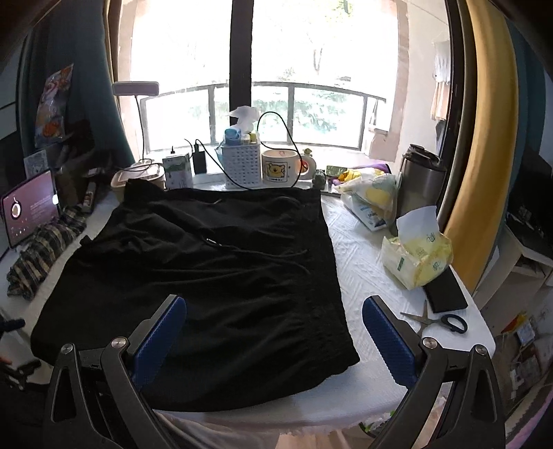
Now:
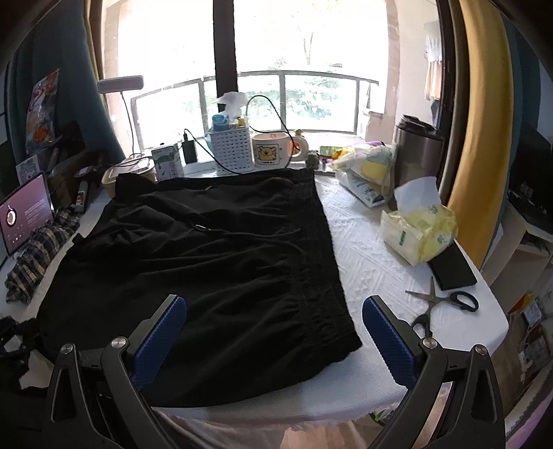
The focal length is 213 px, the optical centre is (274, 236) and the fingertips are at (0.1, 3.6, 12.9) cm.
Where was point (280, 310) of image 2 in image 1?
[286, 327]
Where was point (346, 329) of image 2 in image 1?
[346, 346]
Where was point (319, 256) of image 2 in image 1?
[323, 277]
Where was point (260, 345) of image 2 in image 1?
[267, 358]
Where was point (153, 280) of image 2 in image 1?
[162, 290]
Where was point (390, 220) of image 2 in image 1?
[390, 246]
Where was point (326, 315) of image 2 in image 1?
[329, 333]
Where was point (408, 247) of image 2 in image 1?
[405, 273]
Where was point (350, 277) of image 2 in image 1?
[351, 298]
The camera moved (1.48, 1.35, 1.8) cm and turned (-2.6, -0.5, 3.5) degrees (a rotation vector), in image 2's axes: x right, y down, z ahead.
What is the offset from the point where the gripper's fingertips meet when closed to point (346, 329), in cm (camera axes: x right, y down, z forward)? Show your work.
Match in image 1: (346, 346)
Lens distortion: too large to triangulate
Depth ≈ 17.5 cm
Right of the camera ≈ 6.6 cm
Down from the camera ≈ 8.6 cm
From the fingertips = (right, down, depth) − fingertips = (6.6, 8.6, 17.5) − (0.1, 3.6, 12.9) = (6.5, 5.0, 4.6) cm
Between the fingers? no
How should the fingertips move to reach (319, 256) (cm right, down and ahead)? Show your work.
Match in image 1: (323, 277)
Lens distortion: small
With the camera's turn undone = (323, 277) rotated by (2.6, 0.5, -3.5) degrees = (327, 264)
Disparity in x = 327 − 319 = 8 px, too small to triangulate
Depth ≈ 24.5 cm
Right of the camera = (x − centre x) × depth / focal length = (319 − 274) × 24.5 / 213 = 5.2 cm
Down from the camera = (y − centre y) × depth / focal length = (256 − 236) × 24.5 / 213 = 2.3 cm
From the fingertips = (right, down, depth) − fingertips = (5.2, 2.3, 24.5) − (0.1, 3.6, 12.9) = (5.1, -1.3, 11.6) cm
Between the fingers? no
